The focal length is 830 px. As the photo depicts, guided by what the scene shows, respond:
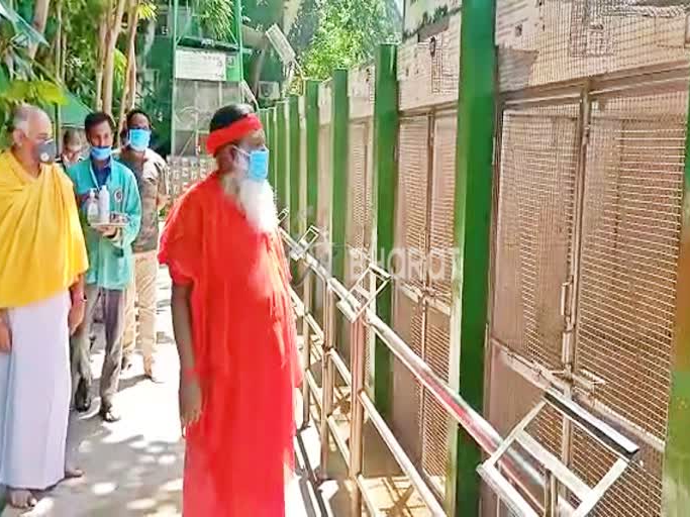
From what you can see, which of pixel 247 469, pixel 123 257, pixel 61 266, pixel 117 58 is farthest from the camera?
pixel 117 58

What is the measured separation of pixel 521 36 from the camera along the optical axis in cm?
231

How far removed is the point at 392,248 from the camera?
13.3 ft

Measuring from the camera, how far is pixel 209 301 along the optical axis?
2926 millimetres

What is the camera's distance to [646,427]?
1.79 meters

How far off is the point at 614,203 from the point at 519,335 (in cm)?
69

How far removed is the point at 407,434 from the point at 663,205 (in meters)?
2.39

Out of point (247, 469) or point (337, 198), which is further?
point (337, 198)

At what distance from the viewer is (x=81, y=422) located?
4829 millimetres

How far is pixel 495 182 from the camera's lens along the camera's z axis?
2627 mm

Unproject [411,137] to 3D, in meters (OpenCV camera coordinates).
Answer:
(0.31, -0.56, 3.87)

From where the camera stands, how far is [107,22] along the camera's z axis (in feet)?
28.0

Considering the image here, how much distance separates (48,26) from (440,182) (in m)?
5.07

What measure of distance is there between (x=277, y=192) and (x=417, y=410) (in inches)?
253

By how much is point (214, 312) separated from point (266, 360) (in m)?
0.26

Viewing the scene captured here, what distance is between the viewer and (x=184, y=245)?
2881 millimetres

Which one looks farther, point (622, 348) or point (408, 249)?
point (408, 249)

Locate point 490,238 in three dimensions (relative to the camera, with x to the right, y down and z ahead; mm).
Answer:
(457, -62, 2617)

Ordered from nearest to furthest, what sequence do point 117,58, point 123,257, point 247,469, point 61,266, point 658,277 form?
point 658,277, point 247,469, point 61,266, point 123,257, point 117,58

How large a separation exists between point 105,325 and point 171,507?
4.73 ft

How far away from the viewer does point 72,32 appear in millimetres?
8650

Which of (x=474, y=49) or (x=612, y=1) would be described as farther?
(x=474, y=49)

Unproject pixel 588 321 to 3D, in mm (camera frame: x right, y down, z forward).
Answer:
(604, 157, 2068)
